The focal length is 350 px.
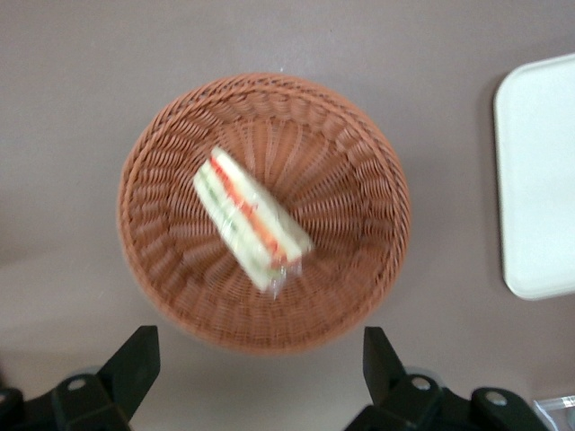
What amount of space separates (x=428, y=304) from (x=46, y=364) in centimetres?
50.0

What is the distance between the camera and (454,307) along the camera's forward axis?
0.432 m

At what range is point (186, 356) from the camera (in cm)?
45.3

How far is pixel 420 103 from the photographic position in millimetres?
368

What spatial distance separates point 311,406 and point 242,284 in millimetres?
207

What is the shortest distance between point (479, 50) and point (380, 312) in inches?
12.24

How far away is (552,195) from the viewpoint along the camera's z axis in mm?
392

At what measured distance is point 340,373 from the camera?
18.08 inches

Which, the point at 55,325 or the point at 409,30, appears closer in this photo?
the point at 409,30

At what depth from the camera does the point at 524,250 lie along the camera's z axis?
410 mm

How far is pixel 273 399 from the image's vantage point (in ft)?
1.542

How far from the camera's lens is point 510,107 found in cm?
36.7

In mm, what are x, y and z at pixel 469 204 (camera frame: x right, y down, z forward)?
(205, -18, 397)

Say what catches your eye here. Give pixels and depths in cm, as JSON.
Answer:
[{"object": "sandwich", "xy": [250, 220], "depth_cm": 30.1}, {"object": "round reddish-brown basket", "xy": [349, 180], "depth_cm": 37.7}, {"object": "cream-beige tray", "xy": [540, 180], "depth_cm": 38.8}]

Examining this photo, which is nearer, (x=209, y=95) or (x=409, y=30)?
(x=209, y=95)

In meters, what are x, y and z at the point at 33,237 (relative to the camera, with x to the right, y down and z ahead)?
(-0.302, 0.020, 0.408)

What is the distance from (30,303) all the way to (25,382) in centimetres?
12.1

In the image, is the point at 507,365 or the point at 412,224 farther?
the point at 507,365
